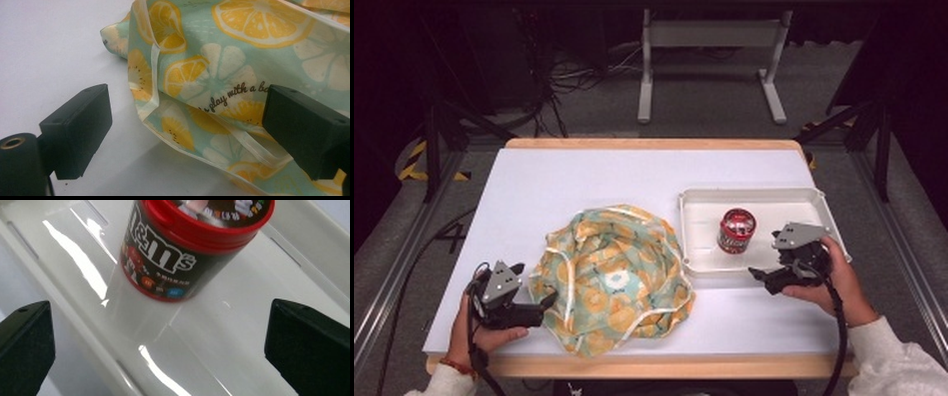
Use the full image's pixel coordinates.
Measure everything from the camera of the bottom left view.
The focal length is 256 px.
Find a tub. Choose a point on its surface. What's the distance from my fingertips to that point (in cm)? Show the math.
Where the fingertips would meet: at (158, 308), depth ≈ 11.2 cm
Tub: at (195, 228), depth ≈ 10.7 cm
Ahead = object depth − fingertip depth = 10.7 − 11.2 = -0.5 cm
Right of the fingertips ≈ 1.5 cm
Down from the fingertips ≈ -3.4 cm
Total distance = √(ahead² + right² + down²) = √((-0.5)² + 1.5² + (-3.4)²) = 3.7 cm
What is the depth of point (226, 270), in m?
0.196
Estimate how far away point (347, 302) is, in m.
0.208
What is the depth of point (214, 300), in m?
0.181
